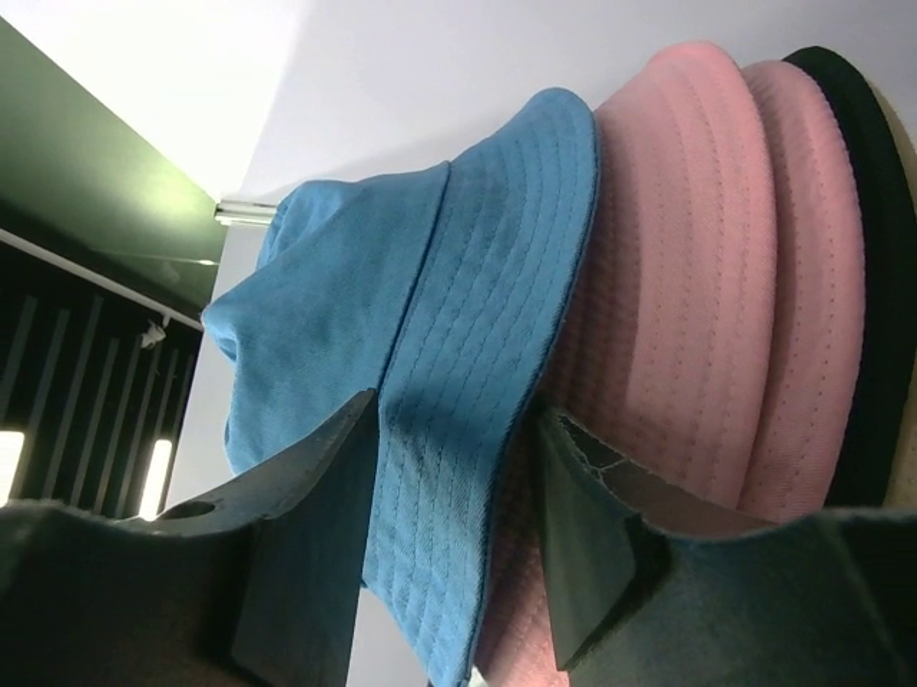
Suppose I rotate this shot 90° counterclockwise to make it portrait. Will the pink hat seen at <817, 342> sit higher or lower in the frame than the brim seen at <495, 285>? Higher
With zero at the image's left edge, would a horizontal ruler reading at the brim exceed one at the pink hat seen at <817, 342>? No
